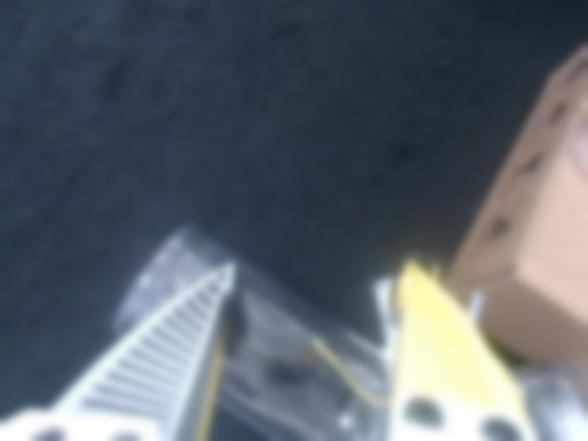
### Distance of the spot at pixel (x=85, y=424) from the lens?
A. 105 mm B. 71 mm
B. 71 mm

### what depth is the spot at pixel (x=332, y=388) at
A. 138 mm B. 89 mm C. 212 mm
A. 138 mm

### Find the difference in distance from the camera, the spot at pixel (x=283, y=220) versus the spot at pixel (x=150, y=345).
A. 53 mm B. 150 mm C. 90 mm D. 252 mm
C. 90 mm

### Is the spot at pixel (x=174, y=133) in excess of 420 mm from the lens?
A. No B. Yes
A. No

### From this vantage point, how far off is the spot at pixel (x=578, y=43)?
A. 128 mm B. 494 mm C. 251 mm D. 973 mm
C. 251 mm

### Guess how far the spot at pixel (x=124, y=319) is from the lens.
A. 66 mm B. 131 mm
B. 131 mm

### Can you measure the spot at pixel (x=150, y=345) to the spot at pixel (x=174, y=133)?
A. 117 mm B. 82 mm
A. 117 mm

